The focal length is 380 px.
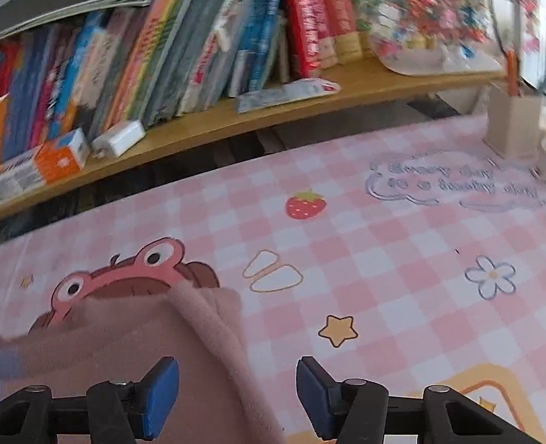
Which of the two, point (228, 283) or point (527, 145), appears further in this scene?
point (527, 145)

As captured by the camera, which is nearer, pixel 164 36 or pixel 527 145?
pixel 527 145

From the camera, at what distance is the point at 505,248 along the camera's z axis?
0.272 metres

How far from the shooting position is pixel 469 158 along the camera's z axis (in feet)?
1.232

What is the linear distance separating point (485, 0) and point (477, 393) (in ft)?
1.642

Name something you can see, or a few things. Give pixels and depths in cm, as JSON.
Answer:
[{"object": "printed frog", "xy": [124, 276], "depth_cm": 32.9}, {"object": "wooden shelf", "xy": [246, 123], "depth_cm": 44.5}, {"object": "star", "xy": [338, 330], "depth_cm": 24.7}, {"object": "beige holder", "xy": [512, 125], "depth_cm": 34.3}, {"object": "printed strawberry", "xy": [304, 205], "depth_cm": 35.9}, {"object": "dusty-pink cloth", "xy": [124, 358], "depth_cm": 22.8}]

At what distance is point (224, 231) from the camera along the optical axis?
13.80 inches

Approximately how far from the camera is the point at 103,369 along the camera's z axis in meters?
0.218

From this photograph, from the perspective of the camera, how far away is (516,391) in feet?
0.604

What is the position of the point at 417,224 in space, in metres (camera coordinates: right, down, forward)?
(0.124, -0.001, 0.313)

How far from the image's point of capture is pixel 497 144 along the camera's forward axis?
0.374 meters

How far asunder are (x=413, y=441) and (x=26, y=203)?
1.673 ft

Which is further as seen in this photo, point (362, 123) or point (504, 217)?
point (362, 123)

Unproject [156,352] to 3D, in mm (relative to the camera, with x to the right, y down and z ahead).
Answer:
(-77, 85, 234)

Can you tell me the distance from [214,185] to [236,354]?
0.751 feet

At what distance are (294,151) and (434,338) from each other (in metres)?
0.277

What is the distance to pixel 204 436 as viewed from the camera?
0.628ft

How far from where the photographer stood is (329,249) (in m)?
0.307
